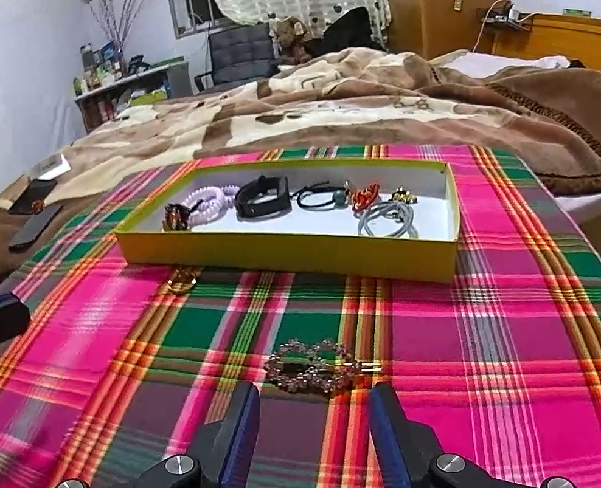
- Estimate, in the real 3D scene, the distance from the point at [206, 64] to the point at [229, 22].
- 36.3 cm
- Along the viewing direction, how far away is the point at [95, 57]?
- 226.6 cm
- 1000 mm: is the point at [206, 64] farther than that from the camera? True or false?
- True
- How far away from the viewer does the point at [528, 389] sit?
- 15.6 cm
